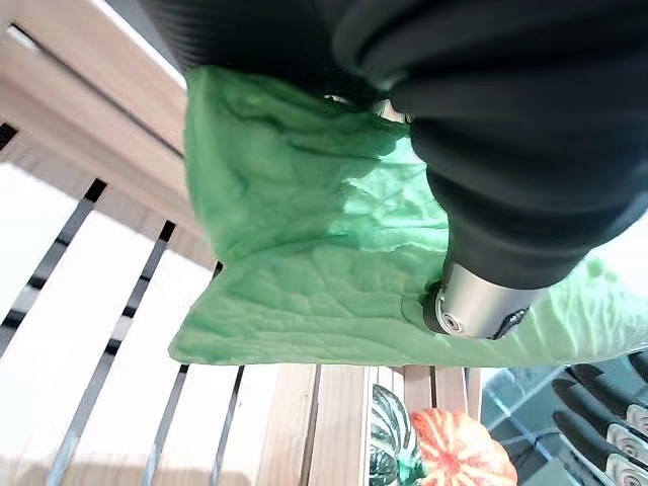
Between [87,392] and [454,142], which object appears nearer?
[454,142]

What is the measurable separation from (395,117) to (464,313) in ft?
0.286

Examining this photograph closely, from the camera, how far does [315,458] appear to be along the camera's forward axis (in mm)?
377

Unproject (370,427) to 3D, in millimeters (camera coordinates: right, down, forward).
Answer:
(45, 193, 369)

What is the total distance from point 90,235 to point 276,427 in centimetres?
31.9

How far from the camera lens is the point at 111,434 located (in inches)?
11.92

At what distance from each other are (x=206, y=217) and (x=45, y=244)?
271 mm

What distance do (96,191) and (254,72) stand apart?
0.325 m

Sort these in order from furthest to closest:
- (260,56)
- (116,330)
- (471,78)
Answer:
(116,330), (260,56), (471,78)

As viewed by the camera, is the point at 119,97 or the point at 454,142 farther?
the point at 119,97

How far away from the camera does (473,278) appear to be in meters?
0.093

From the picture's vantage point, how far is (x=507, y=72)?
4.5 centimetres

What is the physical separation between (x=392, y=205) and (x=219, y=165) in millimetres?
65

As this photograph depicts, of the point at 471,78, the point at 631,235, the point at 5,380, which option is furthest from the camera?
the point at 5,380

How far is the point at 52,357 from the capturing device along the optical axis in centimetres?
27.5

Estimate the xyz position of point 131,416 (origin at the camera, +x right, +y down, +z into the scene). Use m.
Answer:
(-0.201, 0.155, 0.318)

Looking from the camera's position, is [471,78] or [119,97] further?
[119,97]

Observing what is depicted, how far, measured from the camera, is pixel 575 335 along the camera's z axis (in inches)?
5.83

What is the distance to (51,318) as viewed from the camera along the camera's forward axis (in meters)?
0.279

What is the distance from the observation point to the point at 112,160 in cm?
33.9

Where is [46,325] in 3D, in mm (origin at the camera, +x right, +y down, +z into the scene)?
(-248, 55, 275)

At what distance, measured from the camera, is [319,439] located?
0.385m

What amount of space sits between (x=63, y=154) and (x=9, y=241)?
3.90 inches
